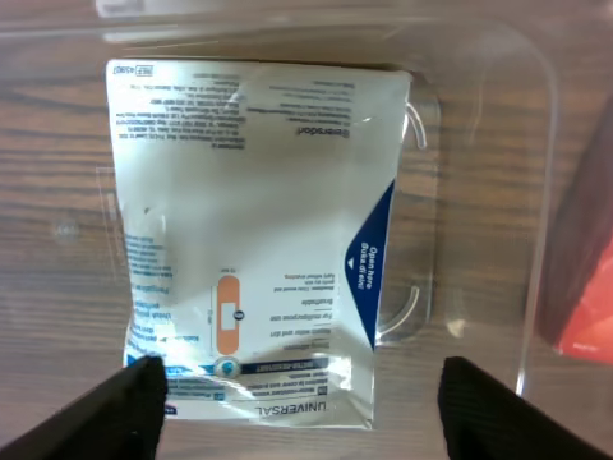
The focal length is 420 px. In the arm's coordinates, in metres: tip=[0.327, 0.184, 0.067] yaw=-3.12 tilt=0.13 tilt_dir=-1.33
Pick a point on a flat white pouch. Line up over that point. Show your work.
Flat white pouch: pixel (256, 203)
Spot straight below the gripper: (302, 257)
Error right in the picture ≈ -0.012 m
Error up in the picture ≈ 0.033 m
Picture right, in the arm's axes = (cos(yaw), sin(yaw)) = (cos(-3.12), sin(-3.12)) = (-1.000, -0.022)
Picture up, in the arm's axes = (-sin(yaw), cos(yaw)) = (0.022, -1.000)
Move = error right × picture right + error up × picture up = -0.012 × (-1.000, -0.022) + 0.033 × (0.022, -1.000) = (0.013, -0.033) m
Goal = tip + move = (0.327, 0.184) + (0.013, -0.033) = (0.340, 0.151) m
Distance to move = √(0.013² + (-0.033)²) = 0.035 m
Lined up before the move (within 0.02 m)? 0.035 ≥ 0.02, so no
